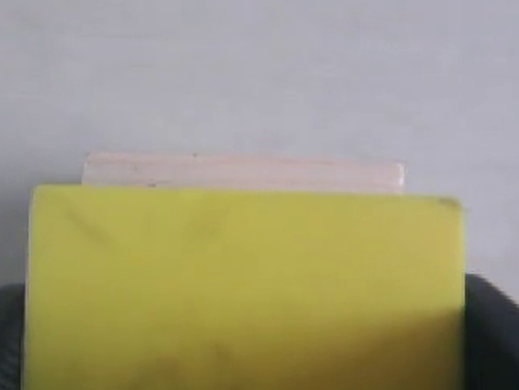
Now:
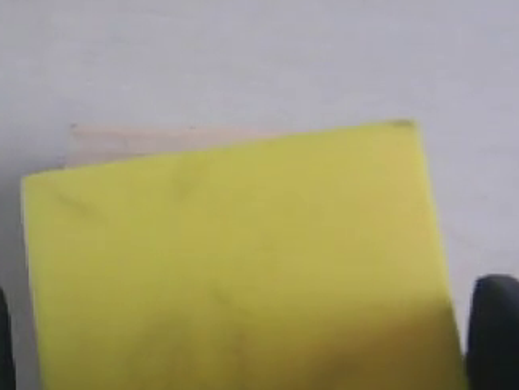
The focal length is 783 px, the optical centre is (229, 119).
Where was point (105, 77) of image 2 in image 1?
[102, 95]
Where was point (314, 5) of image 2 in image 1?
[299, 24]
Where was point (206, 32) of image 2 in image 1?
[197, 51]
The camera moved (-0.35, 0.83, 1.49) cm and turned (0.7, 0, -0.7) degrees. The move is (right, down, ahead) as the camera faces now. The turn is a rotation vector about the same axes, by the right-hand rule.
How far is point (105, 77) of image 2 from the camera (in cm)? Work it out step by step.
In image 1: (102, 95)
Lens distortion: small
Without the rotation = (102, 95) rotated by (-0.7, 0, 0.7) degrees = (102, 103)
Shift in y = 103 - 77 = 26 px
Pixels from centre = 103 - 119 = -16 px
Depth = (focal length · move down - pixels from centre · move ahead) / shift = (783 · 0.83 - (-16) · 1.49) / 26 = (649.89 - (-23.84)) / 26 = 673.73 / 26 = 25.9 cm
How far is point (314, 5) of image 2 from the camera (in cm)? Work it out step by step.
In image 1: (299, 24)
Lens distortion: small
Without the rotation = (299, 24) rotated by (-0.7, 0, 0.7) degrees = (300, 35)
Shift in y = 35 - 5 = 30 px
Pixels from centre = 35 - 119 = -84 px
Depth = (focal length · move down - pixels from centre · move ahead) / shift = (783 · 0.83 - (-84) · 1.49) / 30 = (649.89 - (-125.16)) / 30 = 775.05 / 30 = 25.8 cm
